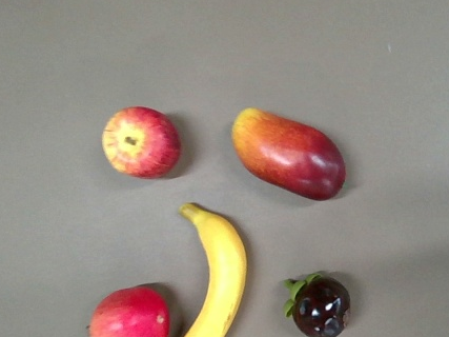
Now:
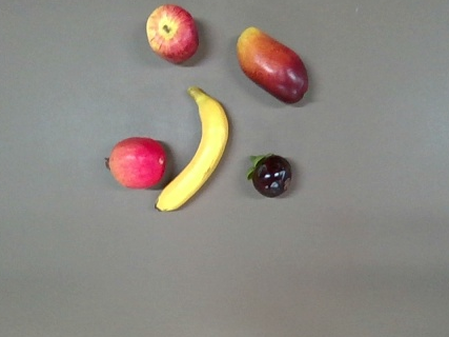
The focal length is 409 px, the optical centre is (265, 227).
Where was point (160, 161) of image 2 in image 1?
[159, 320]
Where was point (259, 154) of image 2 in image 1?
[296, 275]
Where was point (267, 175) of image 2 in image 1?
[315, 311]
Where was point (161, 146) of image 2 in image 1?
[159, 294]
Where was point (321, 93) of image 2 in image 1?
[365, 172]
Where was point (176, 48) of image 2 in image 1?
[148, 164]
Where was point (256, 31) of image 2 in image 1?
[254, 113]
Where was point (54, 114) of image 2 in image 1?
[15, 275]
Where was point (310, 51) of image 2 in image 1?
[337, 118]
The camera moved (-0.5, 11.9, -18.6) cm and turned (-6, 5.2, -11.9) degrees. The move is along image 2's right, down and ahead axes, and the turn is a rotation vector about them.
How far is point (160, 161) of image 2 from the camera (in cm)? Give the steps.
Match in image 1: (159, 320)
Lens distortion: small
Without the rotation = (159, 320) rotated by (6, -5.2, 11.9) degrees = (108, 250)
Disparity in y = 250 - 161 = 89 px
Pixels from centre = 250 - 227 = 23 px
Depth = (focal length * move down - pixels from centre * move ahead) / disparity = (409 * 11.9 - 23 * (-18.6)) / 89 = (4867.1 - (-427.8)) / 89 = 5294.9 / 89 = 59.5 cm
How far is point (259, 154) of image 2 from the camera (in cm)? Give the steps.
Match in image 1: (296, 275)
Lens distortion: small
Without the rotation = (296, 275) rotated by (6, -5.2, 11.9) degrees = (253, 234)
Disparity in y = 234 - 154 = 80 px
Pixels from centre = 234 - 227 = 7 px
Depth = (focal length * move down - pixels from centre * move ahead) / disparity = (409 * 11.9 - 7 * (-18.6)) / 80 = (4867.1 - (-130.2)) / 80 = 4997.3 / 80 = 62.5 cm
